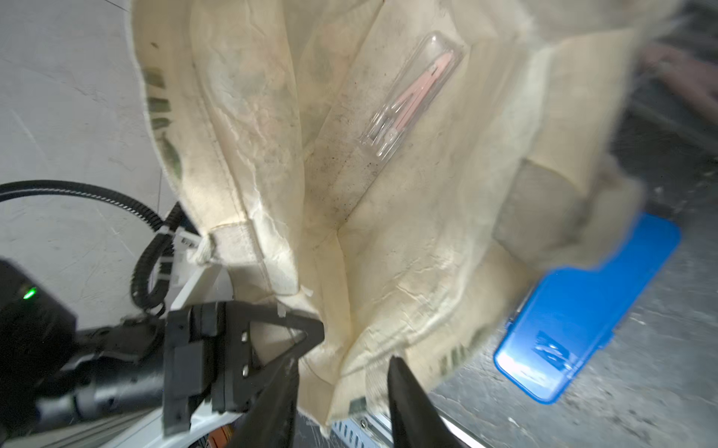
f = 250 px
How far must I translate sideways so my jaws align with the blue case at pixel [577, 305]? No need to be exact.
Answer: 0.18 m right.
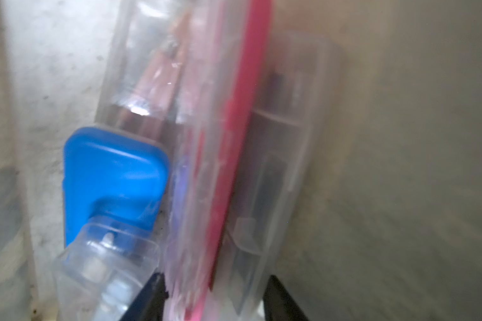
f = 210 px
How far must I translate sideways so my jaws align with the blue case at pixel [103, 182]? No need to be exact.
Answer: 0.05 m left.
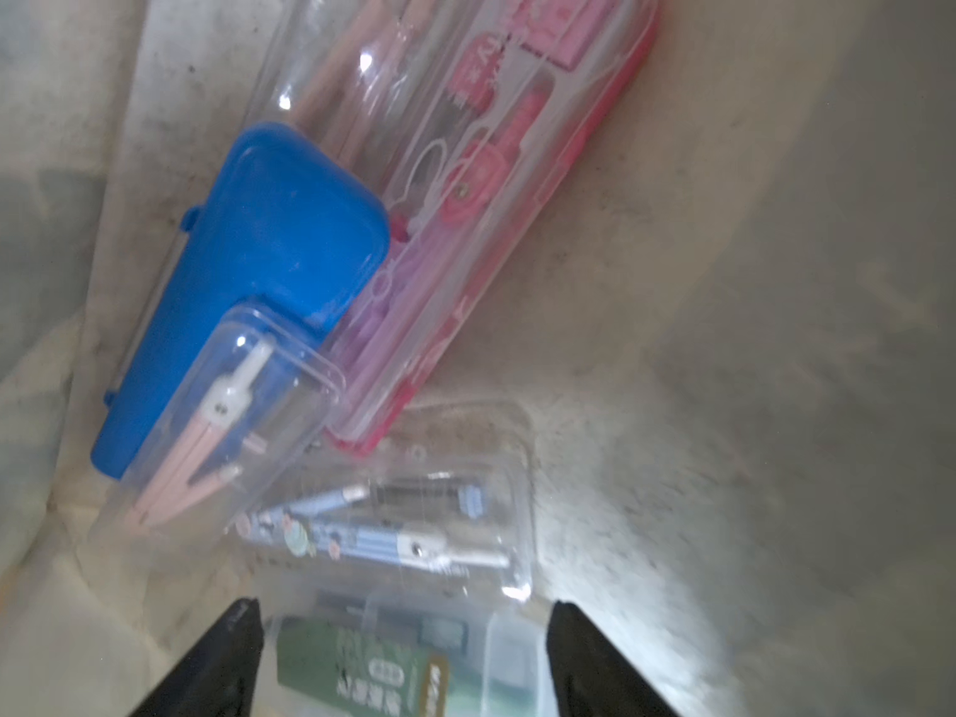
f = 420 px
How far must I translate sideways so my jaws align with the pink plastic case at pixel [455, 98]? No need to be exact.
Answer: 0.01 m right.
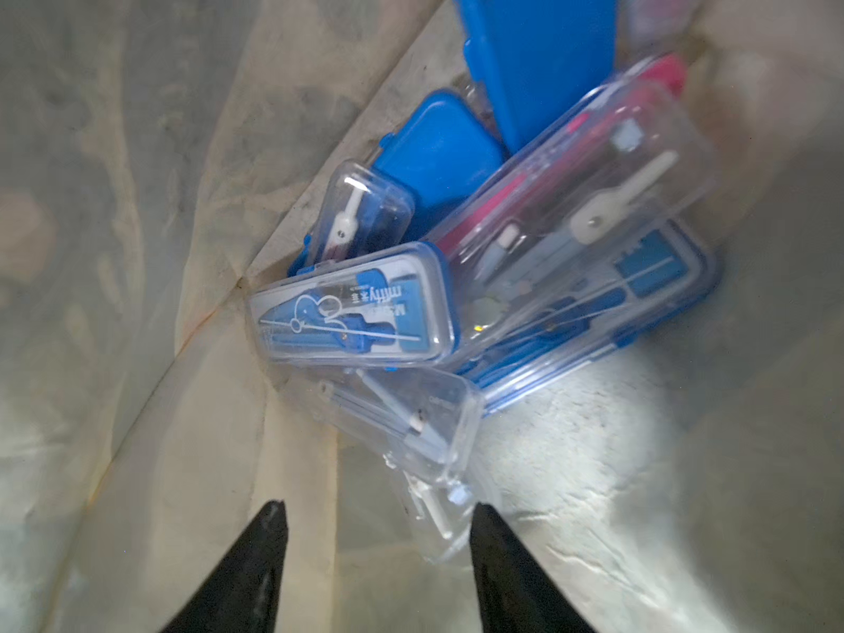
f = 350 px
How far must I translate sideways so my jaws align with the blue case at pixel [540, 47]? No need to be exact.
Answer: 0.05 m right.
